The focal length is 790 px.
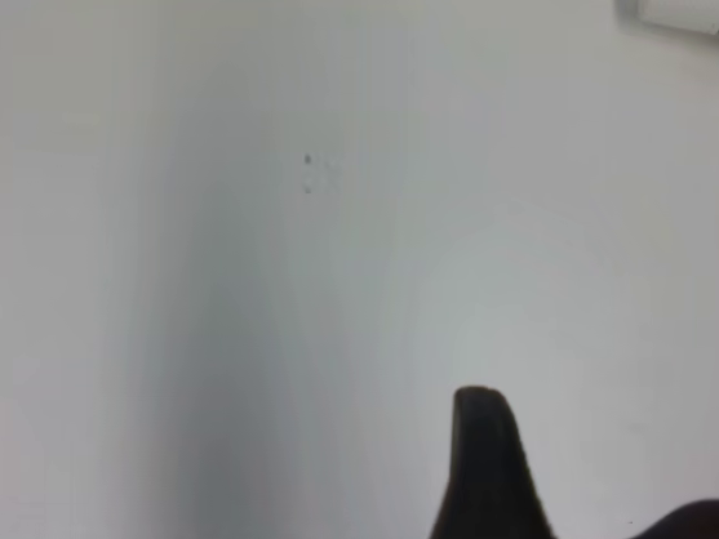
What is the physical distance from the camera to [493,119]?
0.51 meters

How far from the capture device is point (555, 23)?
1.716 ft

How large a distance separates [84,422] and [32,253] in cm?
11.1

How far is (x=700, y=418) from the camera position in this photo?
0.49 metres

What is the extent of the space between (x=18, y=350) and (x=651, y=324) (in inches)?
15.39

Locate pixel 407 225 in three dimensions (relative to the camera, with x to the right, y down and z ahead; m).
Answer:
(0.030, -0.028, 0.503)

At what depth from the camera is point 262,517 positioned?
47.6 cm

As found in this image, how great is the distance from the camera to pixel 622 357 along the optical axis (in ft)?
1.62

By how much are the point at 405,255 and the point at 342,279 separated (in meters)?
0.04

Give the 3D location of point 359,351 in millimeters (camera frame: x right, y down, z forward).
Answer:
(0, 51, 491)

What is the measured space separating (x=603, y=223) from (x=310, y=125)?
0.647 ft

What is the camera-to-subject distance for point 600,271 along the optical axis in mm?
500

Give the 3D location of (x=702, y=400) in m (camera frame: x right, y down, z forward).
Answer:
(0.209, 0.080, 0.489)

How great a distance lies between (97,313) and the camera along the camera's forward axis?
49.3cm

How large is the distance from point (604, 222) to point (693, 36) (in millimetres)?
139

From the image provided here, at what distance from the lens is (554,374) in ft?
1.61

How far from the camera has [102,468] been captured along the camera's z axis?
18.88 inches

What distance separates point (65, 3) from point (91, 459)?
11.61 inches
